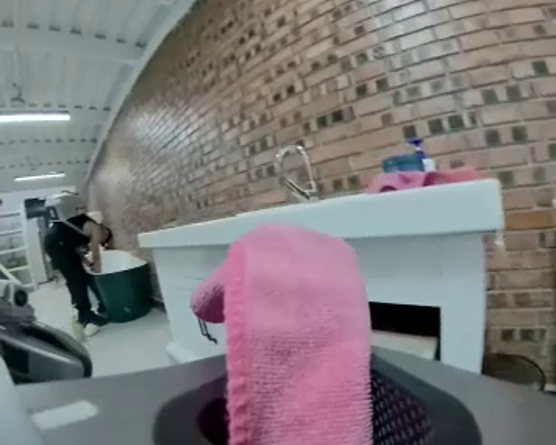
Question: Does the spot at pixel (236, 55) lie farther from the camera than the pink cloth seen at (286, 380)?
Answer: Yes

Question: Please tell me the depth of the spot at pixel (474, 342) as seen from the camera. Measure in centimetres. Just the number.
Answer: 20.4

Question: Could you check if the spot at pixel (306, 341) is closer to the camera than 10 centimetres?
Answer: Yes

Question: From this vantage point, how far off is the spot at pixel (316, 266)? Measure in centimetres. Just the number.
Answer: 9.7

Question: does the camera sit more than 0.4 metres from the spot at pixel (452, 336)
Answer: No

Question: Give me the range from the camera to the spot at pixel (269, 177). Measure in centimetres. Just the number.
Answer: 106.6

